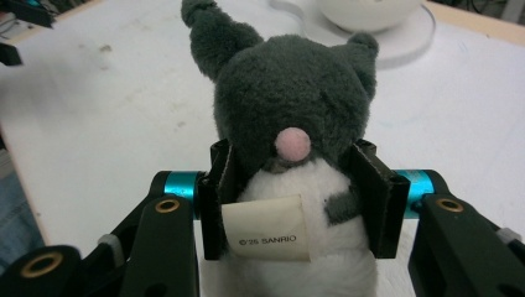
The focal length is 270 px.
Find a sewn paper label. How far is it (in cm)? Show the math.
Pixel: (265, 227)
Endpoints: (226, 237), (305, 227)
Apparent size = sqrt((305 - 226)**2 + (237 - 227)**2) = 80 px
Actual size ~ 2.1 cm
Depth = focal length * actual size / apparent size = 270 * 2.1 / 80 = 7.1 cm
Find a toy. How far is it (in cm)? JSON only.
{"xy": [296, 84], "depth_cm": 7.9}
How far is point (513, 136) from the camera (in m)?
0.240
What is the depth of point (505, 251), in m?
0.053
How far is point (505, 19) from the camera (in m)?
1.232
